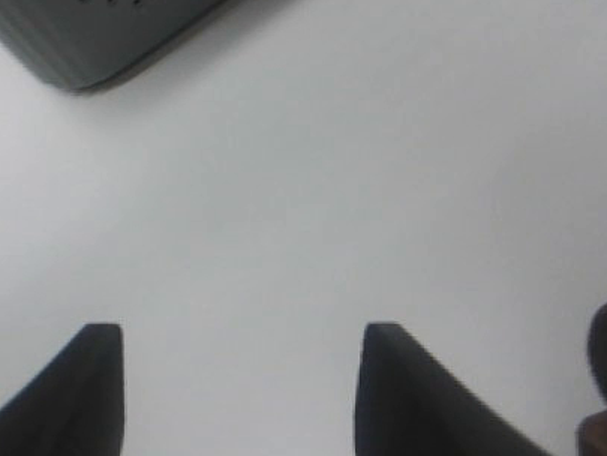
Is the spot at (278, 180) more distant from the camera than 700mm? no
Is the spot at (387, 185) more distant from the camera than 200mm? yes
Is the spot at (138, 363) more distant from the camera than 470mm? no
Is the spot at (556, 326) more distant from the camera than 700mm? no
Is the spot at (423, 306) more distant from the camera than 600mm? no
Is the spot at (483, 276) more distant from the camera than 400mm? no
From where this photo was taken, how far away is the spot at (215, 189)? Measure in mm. 334mm
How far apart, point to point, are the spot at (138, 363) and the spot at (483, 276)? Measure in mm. 138mm
